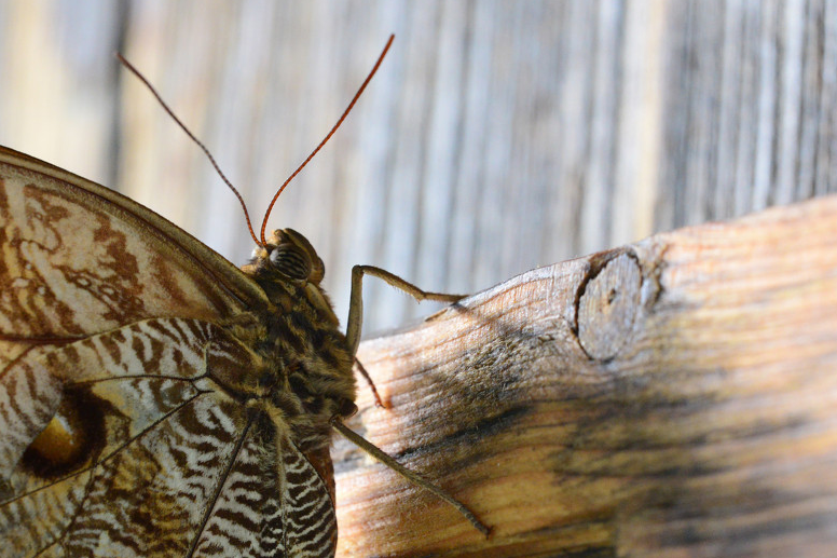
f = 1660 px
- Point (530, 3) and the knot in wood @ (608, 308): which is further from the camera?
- Farther: point (530, 3)
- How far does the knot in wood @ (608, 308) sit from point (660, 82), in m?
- Looks like 0.075 metres.
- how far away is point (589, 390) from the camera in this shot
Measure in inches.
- Around 8.3 inches.
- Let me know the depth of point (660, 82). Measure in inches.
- Around 10.8 inches.
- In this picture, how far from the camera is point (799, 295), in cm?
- It's roughly 19.3 centimetres from the lens.
